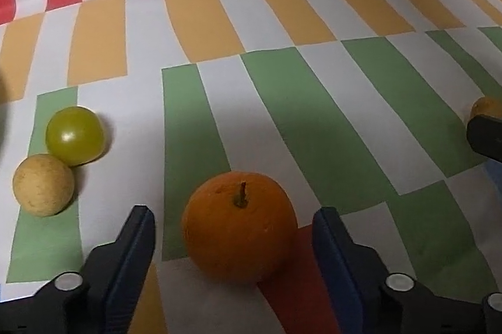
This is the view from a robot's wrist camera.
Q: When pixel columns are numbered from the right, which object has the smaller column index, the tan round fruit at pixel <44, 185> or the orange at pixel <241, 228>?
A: The orange.
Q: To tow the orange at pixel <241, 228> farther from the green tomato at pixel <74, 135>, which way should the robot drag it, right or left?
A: Right.
